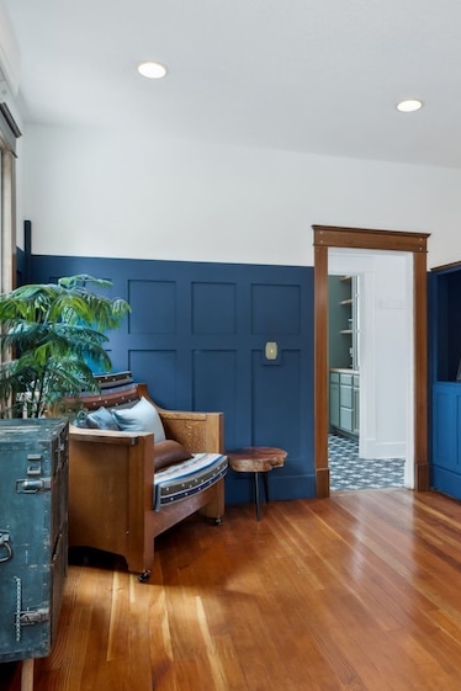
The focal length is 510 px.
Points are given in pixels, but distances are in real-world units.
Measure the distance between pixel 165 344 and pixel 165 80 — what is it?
1762mm

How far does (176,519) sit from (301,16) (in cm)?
265

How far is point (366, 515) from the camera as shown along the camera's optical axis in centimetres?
360

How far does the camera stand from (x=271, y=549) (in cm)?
299

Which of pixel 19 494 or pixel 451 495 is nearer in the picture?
pixel 19 494

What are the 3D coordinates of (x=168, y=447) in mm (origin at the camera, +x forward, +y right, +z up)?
(3231, -367, -634)

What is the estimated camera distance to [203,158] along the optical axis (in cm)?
398

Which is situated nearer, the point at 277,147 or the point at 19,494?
the point at 19,494

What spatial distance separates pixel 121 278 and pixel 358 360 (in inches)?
122

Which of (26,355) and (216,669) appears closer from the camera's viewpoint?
(216,669)

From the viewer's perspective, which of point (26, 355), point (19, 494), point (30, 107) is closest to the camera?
point (19, 494)

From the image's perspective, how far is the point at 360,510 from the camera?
3721mm

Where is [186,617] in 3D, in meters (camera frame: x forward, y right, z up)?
(2.26, -0.18, -1.19)

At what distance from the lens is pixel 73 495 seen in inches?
107

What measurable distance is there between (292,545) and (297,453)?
3.46 feet

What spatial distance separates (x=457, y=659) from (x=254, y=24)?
286 cm

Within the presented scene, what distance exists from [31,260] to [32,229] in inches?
8.7

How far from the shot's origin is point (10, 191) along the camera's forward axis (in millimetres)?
3351

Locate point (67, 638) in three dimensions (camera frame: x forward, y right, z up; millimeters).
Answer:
(2171, -652, -1197)

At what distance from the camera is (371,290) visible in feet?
18.3

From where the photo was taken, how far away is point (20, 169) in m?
3.74

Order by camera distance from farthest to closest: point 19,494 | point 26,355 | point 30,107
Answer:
1. point 30,107
2. point 26,355
3. point 19,494

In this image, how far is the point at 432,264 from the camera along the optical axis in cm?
429
